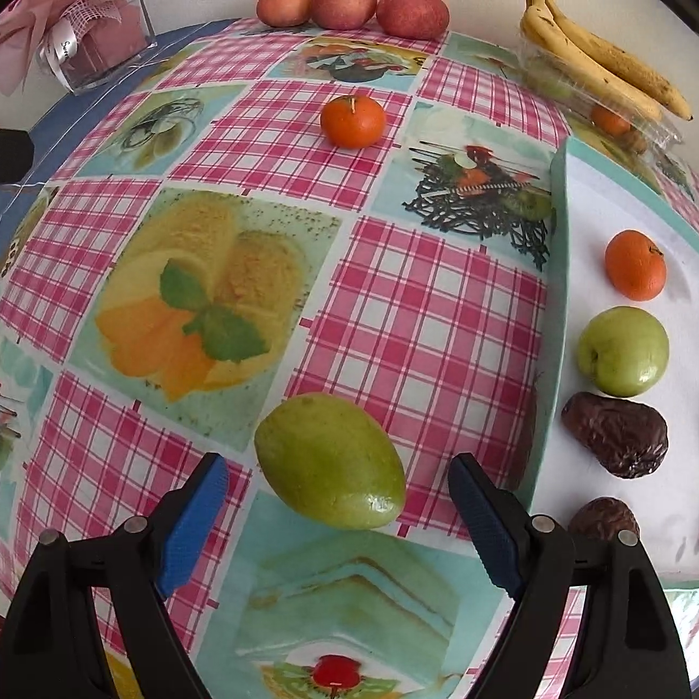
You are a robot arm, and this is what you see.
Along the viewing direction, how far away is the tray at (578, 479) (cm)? 11.0
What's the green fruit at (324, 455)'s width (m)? 0.037
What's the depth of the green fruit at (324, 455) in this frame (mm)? 89
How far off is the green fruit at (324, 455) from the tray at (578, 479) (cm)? 11.4
